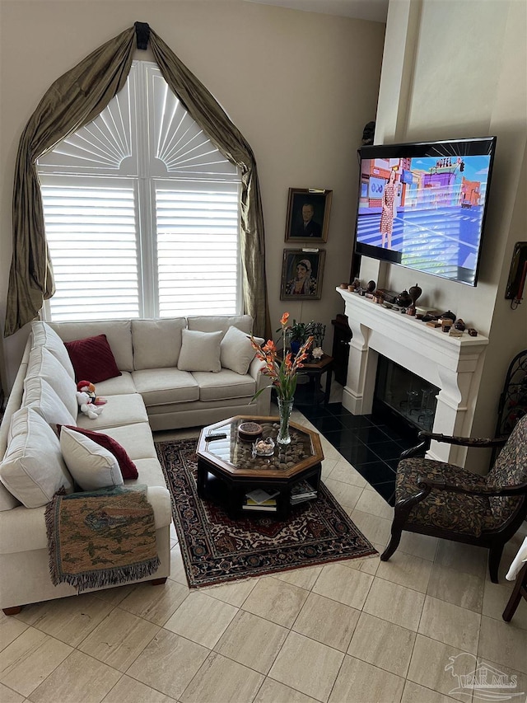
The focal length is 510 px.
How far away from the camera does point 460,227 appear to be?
3.67 meters

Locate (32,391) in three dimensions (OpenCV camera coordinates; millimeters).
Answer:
(-1483, 259, 3279)

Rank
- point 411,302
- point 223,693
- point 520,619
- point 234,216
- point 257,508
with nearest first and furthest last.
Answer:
point 223,693 < point 520,619 < point 257,508 < point 411,302 < point 234,216

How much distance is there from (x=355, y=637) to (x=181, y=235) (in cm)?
397

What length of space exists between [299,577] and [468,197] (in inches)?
109

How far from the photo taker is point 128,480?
3146 millimetres

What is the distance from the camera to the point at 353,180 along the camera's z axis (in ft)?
18.8

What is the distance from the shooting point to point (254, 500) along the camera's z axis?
3.57 metres

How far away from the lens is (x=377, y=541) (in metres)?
3.46

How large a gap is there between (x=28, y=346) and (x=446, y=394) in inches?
141

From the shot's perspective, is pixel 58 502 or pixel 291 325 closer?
pixel 58 502

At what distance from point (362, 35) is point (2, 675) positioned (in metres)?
6.02

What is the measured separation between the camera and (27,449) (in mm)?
2584

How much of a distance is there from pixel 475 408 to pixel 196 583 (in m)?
2.34

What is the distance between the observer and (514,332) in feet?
12.2

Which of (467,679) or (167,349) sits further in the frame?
(167,349)

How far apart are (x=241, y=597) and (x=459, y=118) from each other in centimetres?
370

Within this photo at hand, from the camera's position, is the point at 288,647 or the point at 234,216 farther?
the point at 234,216

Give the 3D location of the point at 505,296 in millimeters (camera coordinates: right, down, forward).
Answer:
(1696, -387, 3584)

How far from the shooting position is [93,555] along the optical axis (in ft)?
8.83

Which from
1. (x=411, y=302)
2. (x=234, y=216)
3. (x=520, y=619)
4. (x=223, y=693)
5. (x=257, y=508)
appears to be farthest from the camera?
(x=234, y=216)

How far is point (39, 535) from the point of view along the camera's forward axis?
260 cm

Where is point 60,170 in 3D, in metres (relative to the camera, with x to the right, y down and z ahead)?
(-1.90, -1.70, 4.79)
